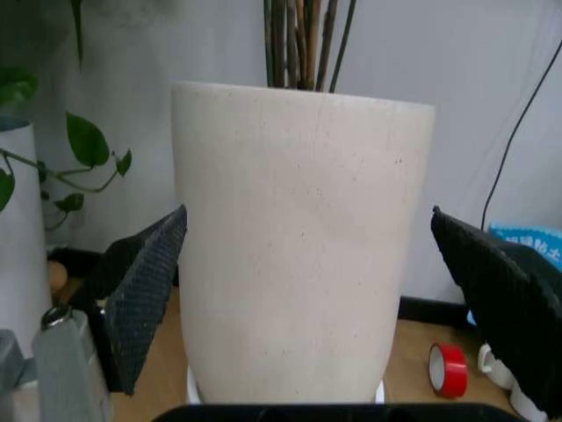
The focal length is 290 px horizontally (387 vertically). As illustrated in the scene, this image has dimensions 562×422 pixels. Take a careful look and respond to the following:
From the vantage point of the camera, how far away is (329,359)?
37.2cm

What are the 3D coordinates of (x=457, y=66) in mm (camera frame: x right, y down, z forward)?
(492, -301, 759)

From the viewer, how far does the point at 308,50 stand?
0.42 meters

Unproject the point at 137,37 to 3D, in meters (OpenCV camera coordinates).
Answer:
(-0.405, -0.383, 0.810)

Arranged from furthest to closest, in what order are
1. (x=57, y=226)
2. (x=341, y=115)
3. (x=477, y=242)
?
(x=57, y=226) > (x=341, y=115) > (x=477, y=242)

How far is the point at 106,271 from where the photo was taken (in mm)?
80

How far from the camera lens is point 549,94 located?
0.76m

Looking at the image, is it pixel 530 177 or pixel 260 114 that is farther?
pixel 530 177

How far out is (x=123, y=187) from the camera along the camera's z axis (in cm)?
91.6

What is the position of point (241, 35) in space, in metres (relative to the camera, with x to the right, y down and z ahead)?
(-0.103, -0.379, 0.799)

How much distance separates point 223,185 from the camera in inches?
13.48

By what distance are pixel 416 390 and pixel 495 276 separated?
0.74 meters

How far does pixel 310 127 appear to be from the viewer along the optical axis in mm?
301

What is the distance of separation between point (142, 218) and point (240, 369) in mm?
692

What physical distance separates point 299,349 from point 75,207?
79.2 centimetres

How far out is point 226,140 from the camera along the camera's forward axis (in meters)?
0.33

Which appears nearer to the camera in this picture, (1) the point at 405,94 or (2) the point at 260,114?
(2) the point at 260,114

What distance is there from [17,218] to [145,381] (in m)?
0.38

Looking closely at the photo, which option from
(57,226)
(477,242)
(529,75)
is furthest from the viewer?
(57,226)

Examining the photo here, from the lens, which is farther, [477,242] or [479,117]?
[479,117]

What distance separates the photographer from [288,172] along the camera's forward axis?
31.2cm

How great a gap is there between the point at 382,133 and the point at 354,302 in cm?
16.0

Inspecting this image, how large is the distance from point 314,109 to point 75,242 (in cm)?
101.2
